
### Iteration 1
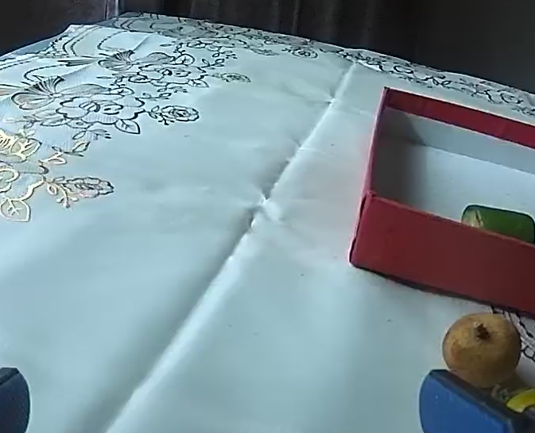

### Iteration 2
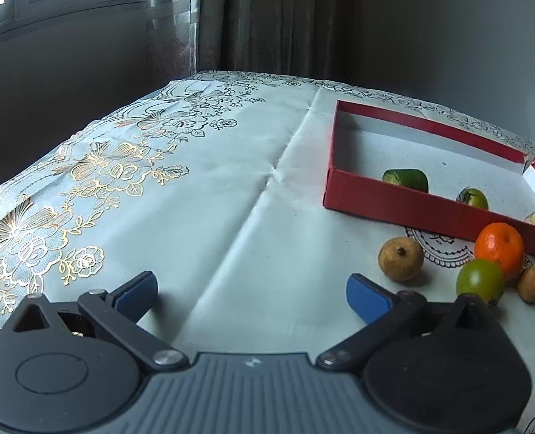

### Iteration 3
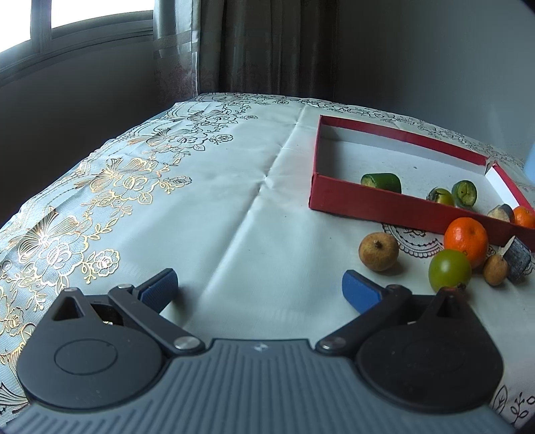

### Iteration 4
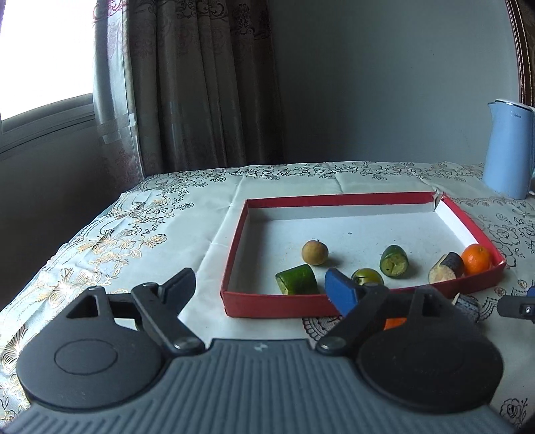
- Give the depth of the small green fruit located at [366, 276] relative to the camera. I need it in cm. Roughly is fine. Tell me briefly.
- Maybe 20 cm.
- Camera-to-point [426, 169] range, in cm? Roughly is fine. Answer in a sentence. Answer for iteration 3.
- The camera is 29 cm from point [426, 169].
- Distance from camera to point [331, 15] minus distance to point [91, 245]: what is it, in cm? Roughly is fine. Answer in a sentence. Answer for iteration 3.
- My estimate is 76 cm.
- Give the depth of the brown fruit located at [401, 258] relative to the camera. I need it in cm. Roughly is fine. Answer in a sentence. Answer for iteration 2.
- I'd say 15 cm.
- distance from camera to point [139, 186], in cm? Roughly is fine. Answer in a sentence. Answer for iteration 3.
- I'd estimate 24 cm.
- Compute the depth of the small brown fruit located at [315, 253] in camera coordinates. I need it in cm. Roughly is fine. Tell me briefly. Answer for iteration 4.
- Looks like 26 cm.
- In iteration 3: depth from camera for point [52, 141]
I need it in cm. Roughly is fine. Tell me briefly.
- Approximately 50 cm.
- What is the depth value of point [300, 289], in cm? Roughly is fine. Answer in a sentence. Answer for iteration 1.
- That's 24 cm.
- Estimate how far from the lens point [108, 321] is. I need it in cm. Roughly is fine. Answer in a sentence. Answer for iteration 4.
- It's about 6 cm away.
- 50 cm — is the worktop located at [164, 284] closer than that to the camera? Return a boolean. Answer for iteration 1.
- True
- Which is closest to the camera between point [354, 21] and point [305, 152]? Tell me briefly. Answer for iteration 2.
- Point [305, 152], by the look of it.
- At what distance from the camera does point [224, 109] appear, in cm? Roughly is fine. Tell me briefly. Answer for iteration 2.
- Somewhere near 38 cm.
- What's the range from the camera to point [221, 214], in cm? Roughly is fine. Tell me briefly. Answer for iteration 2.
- 20 cm or so.
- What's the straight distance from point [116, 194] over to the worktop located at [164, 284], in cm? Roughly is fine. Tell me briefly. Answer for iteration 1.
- Just about 8 cm.
